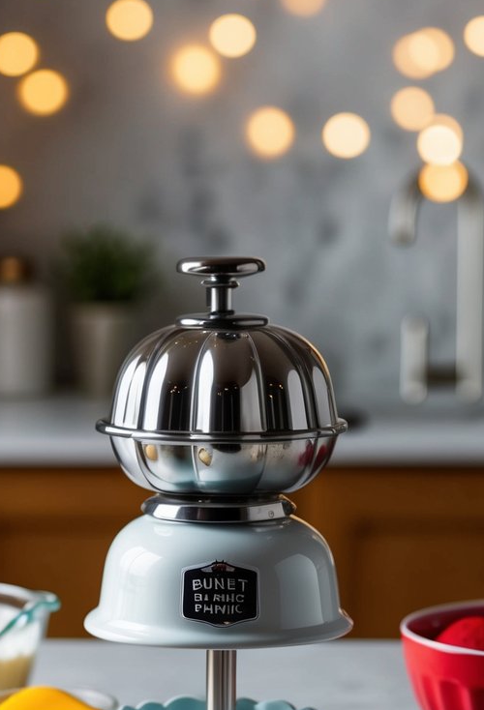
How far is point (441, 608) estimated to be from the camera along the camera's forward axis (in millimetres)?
1209

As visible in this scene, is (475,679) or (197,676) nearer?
(475,679)

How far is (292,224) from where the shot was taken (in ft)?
10.1

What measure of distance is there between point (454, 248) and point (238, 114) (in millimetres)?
520

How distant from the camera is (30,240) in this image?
3.08 meters

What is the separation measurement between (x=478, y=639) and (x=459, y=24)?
7.10ft

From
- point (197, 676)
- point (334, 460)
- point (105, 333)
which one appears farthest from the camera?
point (105, 333)

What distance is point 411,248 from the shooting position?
308 cm

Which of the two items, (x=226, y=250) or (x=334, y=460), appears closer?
(x=334, y=460)

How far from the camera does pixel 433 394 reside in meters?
2.95

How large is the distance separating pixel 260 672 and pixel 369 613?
1.19 metres

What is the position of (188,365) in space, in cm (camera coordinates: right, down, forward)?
(-3, 1, 92)

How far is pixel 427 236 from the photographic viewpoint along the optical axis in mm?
3076

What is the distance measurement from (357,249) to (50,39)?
76 cm

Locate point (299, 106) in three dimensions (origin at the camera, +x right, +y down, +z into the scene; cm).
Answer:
(12, -50, 305)

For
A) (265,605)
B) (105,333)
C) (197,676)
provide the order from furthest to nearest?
1. (105,333)
2. (197,676)
3. (265,605)

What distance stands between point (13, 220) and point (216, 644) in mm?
2269

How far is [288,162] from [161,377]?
7.15 feet

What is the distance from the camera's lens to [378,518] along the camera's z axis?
2474mm

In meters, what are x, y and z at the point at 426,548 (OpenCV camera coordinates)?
(0.31, 0.33, 2.49)

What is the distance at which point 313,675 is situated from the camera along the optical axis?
52.2 inches

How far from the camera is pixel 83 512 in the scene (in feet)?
8.04

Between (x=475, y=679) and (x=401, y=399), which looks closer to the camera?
(x=475, y=679)
